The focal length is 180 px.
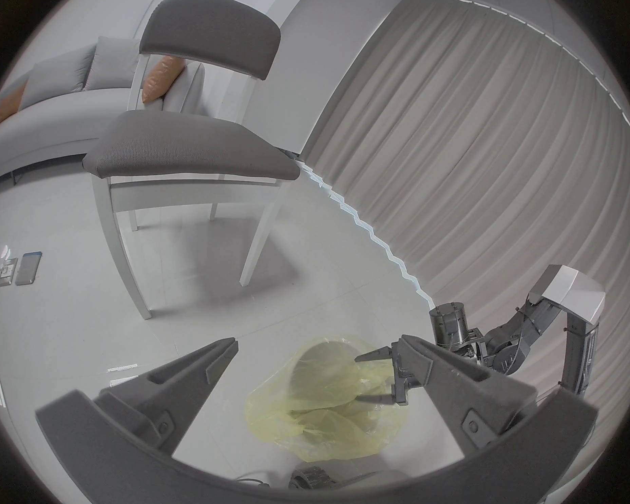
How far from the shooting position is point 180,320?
409mm

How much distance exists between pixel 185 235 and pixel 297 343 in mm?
595

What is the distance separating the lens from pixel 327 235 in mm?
1150

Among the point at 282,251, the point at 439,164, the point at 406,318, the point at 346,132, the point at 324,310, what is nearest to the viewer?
the point at 324,310

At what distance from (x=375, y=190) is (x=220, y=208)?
4.204 feet

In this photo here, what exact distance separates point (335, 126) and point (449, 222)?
1.52 m

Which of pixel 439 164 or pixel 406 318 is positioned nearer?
pixel 406 318

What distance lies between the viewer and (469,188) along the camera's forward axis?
3.211 ft

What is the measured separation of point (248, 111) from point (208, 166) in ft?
5.83

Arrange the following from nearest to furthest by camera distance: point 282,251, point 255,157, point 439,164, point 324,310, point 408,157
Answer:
point 255,157 → point 324,310 → point 282,251 → point 439,164 → point 408,157

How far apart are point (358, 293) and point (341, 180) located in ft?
4.13

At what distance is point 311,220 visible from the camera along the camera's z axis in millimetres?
1189

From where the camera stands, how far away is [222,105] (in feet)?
2.44

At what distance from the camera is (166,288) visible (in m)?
0.44

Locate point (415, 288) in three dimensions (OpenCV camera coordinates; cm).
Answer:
(79.8, 29.1, 127.2)

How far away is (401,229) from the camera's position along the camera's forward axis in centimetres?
140.8

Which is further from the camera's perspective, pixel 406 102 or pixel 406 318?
pixel 406 102

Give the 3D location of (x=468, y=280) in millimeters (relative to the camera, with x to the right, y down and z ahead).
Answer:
(1111, 207, 1017)

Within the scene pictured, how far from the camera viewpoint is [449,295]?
1125 millimetres

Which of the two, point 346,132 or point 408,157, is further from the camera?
point 346,132

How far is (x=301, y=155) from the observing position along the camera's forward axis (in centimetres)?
210.5

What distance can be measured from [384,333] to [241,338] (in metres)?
0.65

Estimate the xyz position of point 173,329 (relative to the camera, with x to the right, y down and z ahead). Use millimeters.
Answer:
(-392, 214, 379)
